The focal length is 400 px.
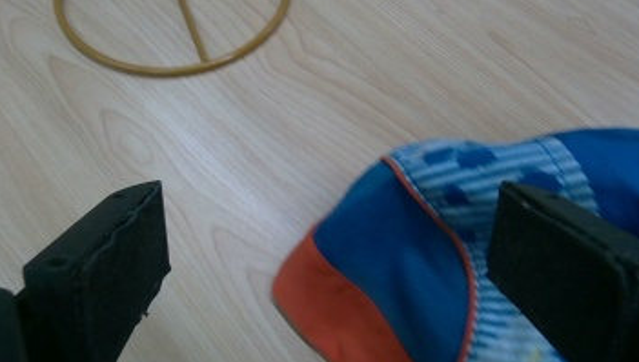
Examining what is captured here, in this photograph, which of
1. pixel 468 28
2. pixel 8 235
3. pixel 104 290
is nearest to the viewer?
pixel 104 290

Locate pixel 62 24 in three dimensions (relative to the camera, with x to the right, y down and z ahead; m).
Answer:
(-0.163, -0.099, 0.237)

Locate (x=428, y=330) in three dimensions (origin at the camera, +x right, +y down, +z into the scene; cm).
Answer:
(3.8, 5.3, 14.4)

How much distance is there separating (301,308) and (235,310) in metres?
0.031

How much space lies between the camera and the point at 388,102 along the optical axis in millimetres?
241

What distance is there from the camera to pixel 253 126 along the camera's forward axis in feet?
0.735

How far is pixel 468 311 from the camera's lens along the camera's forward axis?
141mm

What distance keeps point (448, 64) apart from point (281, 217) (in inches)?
5.87

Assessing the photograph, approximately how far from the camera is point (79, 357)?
6.1 centimetres

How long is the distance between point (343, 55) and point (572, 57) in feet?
0.508

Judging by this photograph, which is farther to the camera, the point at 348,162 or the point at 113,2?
the point at 113,2

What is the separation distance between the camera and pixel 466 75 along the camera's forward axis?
0.840ft

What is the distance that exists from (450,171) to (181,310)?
132mm

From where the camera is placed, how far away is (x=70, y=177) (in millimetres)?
199

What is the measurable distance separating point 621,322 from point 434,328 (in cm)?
8.5

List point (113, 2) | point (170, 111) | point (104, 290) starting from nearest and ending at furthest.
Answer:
point (104, 290) < point (170, 111) < point (113, 2)

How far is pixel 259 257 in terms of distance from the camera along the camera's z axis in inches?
7.62

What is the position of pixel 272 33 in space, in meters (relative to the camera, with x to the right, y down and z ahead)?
(-0.031, -0.096, 0.254)

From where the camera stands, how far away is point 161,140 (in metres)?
0.214

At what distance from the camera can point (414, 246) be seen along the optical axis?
0.503 ft

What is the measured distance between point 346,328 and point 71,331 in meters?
0.128

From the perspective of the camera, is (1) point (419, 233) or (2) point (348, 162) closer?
(1) point (419, 233)

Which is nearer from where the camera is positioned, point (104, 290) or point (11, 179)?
point (104, 290)
